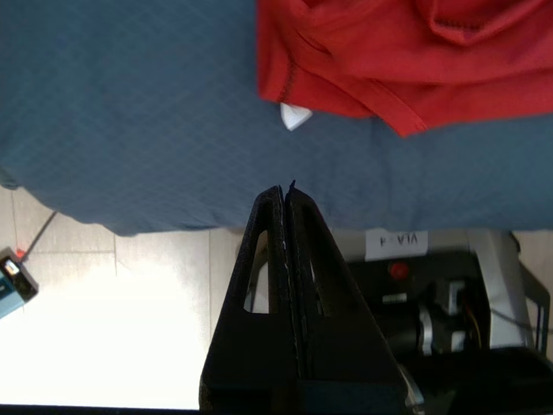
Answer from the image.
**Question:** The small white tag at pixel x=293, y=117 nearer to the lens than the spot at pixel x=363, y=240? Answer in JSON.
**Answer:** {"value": true}

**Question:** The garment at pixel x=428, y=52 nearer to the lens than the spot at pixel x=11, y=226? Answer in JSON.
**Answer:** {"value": true}

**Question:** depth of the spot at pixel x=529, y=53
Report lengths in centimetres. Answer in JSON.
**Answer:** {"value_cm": 19.2}

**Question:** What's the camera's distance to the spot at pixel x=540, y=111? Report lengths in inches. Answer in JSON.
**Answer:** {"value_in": 8.9}

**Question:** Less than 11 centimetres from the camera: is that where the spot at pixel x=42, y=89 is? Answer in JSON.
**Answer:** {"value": false}

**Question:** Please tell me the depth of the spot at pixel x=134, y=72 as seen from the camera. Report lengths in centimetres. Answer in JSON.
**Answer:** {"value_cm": 19.4}

